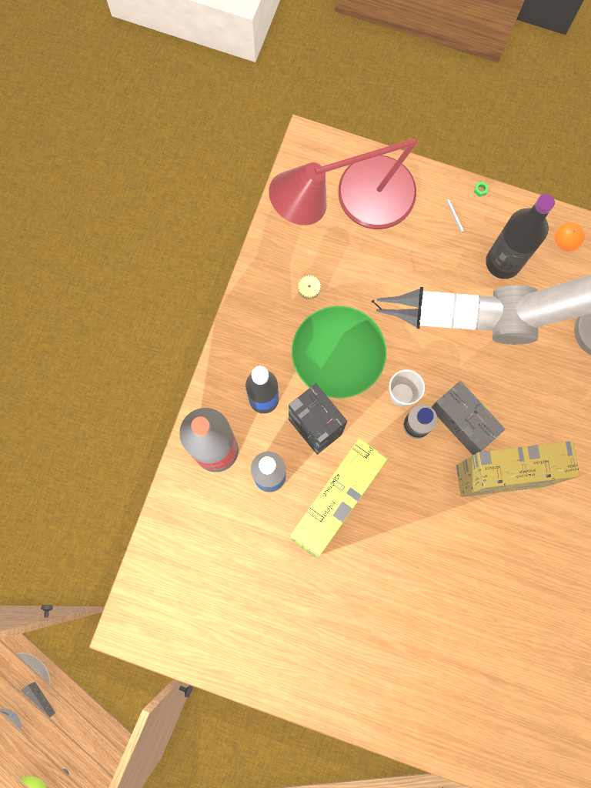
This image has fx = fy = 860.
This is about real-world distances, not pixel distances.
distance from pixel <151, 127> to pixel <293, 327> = 134 centimetres
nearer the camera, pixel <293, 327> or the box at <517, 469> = The box at <517, 469>
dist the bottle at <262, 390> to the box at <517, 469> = 47 centimetres
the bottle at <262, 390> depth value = 155 centimetres
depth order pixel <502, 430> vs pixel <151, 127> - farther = Pixel <151, 127>
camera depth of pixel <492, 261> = 174 centimetres
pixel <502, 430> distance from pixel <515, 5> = 154 centimetres
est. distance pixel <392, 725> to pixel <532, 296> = 84 centimetres
